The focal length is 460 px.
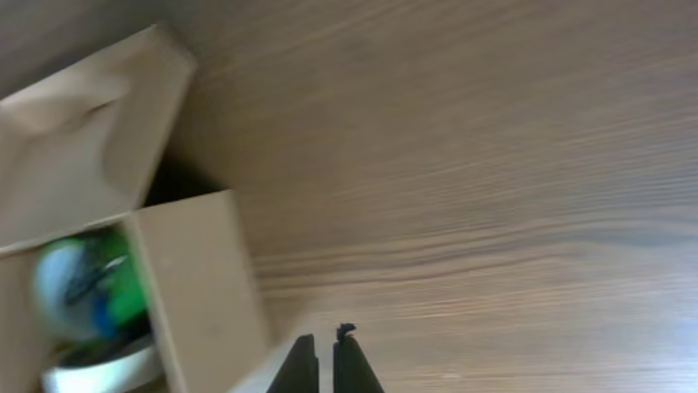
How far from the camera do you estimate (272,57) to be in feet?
1.085

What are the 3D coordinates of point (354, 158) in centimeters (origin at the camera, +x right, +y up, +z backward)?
(0.4, 2.6, -32.1)

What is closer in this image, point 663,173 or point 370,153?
point 663,173

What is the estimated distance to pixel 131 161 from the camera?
30.4 cm

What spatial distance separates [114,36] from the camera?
37.6 cm

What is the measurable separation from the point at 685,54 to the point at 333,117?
0.671ft

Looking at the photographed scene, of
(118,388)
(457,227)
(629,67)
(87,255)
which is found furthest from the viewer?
(87,255)

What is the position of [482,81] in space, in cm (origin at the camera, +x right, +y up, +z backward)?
(8.2, 7.0, -28.6)

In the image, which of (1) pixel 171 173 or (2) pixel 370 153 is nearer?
(2) pixel 370 153

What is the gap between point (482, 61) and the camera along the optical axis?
284 mm

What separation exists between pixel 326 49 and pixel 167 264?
17.8cm

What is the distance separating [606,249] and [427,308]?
0.379 ft

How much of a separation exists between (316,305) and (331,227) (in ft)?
0.205

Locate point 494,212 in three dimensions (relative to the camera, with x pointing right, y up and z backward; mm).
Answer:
(91, -10, -295)

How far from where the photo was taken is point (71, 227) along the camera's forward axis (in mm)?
288

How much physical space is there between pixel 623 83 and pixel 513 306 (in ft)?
0.482

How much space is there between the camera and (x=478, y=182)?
29.6cm

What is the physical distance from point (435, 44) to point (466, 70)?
0.026m

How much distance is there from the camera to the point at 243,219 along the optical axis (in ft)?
1.177

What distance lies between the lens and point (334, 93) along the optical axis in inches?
12.56

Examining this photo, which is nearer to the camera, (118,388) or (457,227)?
(457,227)

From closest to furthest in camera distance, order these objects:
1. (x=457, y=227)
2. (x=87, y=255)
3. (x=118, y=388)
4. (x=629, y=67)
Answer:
(x=629, y=67), (x=457, y=227), (x=118, y=388), (x=87, y=255)

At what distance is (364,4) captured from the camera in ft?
0.995
